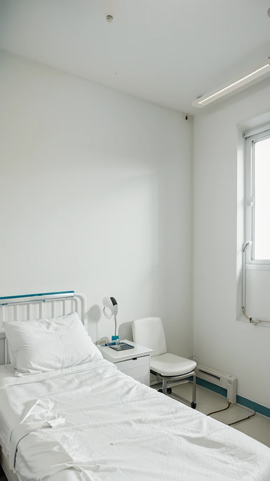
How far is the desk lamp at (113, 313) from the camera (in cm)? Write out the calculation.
Edges: (114, 297), (114, 337)
True size ≈ 36.1 cm
Apparent size = 337 - 297 = 40 px
Focal length ≈ 320 px
Depth = focal length × true size / apparent size = 320 × 36.1 / 40 = 288.8 cm
